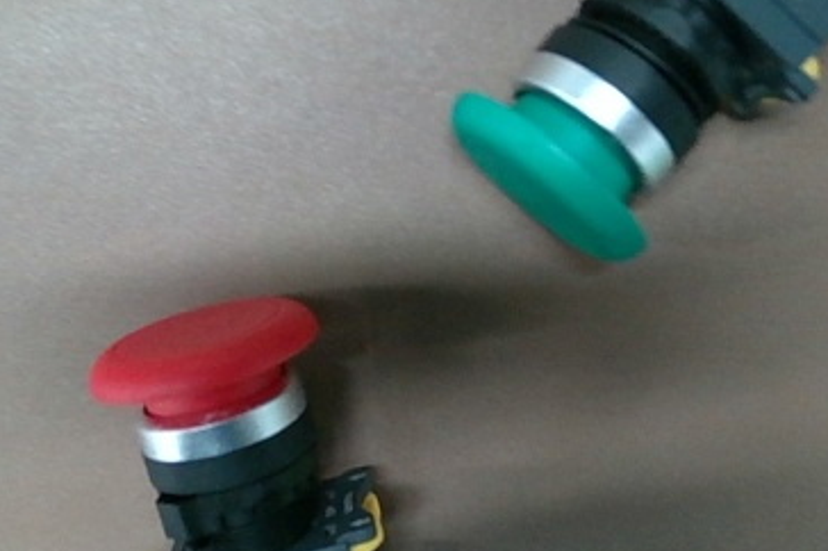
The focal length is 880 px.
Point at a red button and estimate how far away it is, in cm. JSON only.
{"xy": [205, 365], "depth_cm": 13.1}
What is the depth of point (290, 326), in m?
0.139
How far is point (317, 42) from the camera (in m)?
0.153
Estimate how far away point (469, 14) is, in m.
0.151
